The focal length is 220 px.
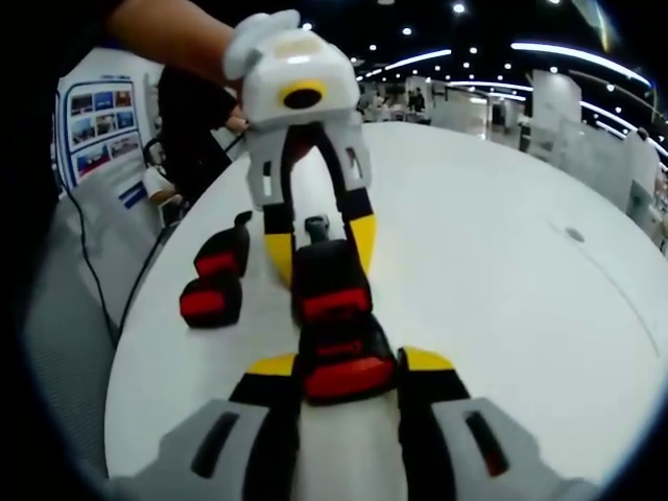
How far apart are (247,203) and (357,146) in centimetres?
26.6

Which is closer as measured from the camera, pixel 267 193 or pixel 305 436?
pixel 305 436

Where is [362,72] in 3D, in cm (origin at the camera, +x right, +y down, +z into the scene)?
(54.5, -494.0, 439.2)

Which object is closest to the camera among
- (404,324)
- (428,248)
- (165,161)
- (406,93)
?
(404,324)

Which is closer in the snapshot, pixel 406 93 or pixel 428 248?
pixel 428 248

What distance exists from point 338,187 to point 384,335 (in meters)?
0.11

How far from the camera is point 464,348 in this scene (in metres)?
0.12

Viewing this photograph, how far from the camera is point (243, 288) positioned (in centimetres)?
18.5

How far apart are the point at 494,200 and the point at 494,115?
18.929ft

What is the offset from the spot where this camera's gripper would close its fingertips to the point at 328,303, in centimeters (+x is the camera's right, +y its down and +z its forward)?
(-1.2, -3.4, 0.2)

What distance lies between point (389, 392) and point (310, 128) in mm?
188

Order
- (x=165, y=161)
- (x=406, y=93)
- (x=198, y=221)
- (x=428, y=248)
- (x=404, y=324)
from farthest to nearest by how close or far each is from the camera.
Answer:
(x=406, y=93)
(x=165, y=161)
(x=198, y=221)
(x=428, y=248)
(x=404, y=324)

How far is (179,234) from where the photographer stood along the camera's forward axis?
300mm

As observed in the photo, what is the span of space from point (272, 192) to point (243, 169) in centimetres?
56.6

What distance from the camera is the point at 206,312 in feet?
0.45

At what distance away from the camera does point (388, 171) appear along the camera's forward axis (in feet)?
1.32

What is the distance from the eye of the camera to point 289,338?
0.14m

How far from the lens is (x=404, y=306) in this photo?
154mm

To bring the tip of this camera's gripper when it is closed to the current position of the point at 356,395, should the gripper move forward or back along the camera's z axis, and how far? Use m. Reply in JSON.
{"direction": "back", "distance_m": 0.019}

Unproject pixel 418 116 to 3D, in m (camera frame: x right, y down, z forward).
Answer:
(1.777, -3.284, 4.213)

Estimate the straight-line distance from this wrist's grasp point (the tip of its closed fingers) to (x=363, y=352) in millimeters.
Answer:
28

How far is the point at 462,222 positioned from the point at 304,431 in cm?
25.7

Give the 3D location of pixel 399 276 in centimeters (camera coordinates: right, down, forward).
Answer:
(4.7, 1.7, 17.8)

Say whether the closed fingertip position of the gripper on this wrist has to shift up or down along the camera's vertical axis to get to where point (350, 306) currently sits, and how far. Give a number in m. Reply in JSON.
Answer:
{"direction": "up", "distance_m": 0.032}

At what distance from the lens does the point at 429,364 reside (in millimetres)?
83

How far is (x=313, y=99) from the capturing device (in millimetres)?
98
